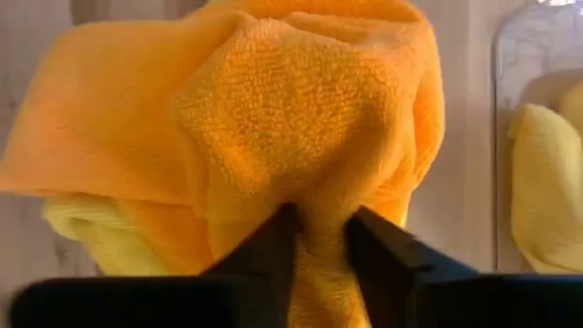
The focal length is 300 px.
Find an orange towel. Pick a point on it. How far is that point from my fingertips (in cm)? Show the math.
Where the fingertips would meet: pixel (326, 215), depth: about 10.9 cm
Orange towel: pixel (319, 240), depth: about 9.5 cm
Ahead = object depth - fingertip depth = 9.5 - 10.9 = -1.4 cm
Right of the fingertips: about -0.4 cm
Down from the fingertips: about 0.6 cm
Straight-line distance = sqrt(ahead^2 + right^2 + down^2) = sqrt((-1.4)^2 + (-0.4)^2 + 0.6^2) = 1.6 cm
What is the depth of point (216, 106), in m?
0.089
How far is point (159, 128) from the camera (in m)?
0.110
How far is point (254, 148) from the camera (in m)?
0.091
